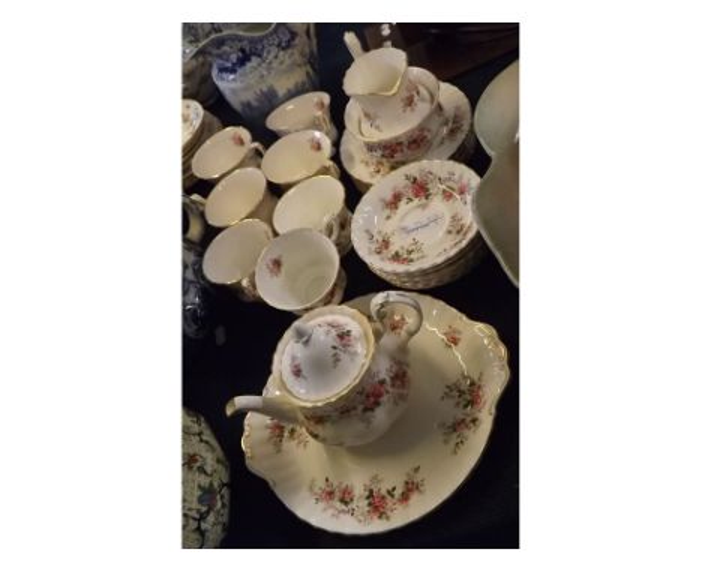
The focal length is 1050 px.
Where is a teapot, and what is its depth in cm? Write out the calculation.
Location: (342, 371)
Endpoints: (227, 414), (422, 317)
Size in the image = sqrt((422 - 227)^2 + (414 - 317)^2) = 218 px
Actual size ≈ 19.7 cm
Depth = focal length * actual size / size in the image = 1050 * 19.7 / 218 = 94.9 cm
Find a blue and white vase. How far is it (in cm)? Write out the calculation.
Location: (257, 63)
Endpoints: (185, 45), (317, 77)
Size in the image = sqrt((317 - 185)^2 + (77 - 45)^2) = 136 px
Actual size ≈ 16.8 cm
Depth = focal length * actual size / size in the image = 1050 * 16.8 / 136 = 129.7 cm
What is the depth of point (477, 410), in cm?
98.9
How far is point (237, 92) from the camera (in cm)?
132.3
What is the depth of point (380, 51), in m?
1.183
